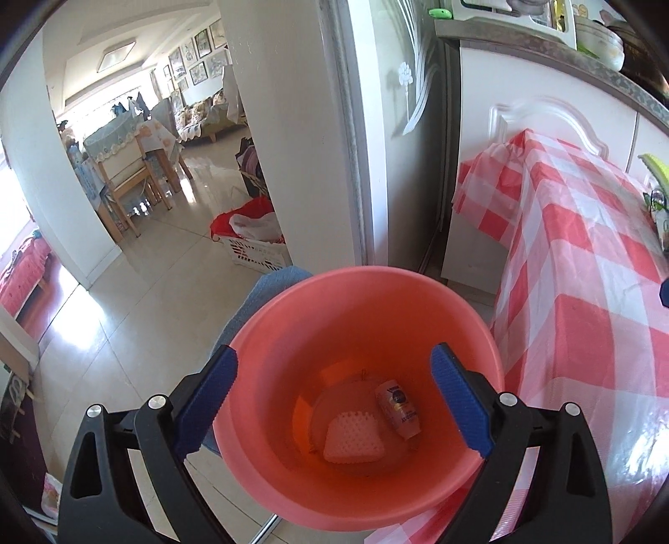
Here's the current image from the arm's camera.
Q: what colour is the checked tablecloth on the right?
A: red and white
Q: For pixel (x=399, y=337) and pixel (x=197, y=151), which is farther from the camera?
A: pixel (x=197, y=151)
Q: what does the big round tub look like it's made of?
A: it looks like it's made of plastic.
Q: Could you estimate how far pixel (x=364, y=325) is from the camera?
A: 282 mm
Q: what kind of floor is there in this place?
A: shiny, light-coloured tiles
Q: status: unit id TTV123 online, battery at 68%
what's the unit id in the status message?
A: the unit id is TTV123.
